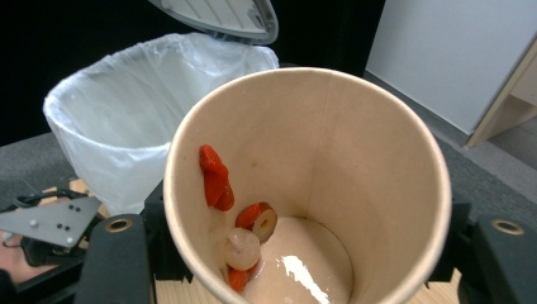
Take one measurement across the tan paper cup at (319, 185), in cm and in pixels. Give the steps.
Actual size ≈ 7.0 cm
Opposite edges: (165, 185), (448, 185)
Apparent size = 448 - 165 = 283 px
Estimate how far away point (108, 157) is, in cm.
21.2
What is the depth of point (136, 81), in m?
0.35
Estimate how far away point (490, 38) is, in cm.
114.4
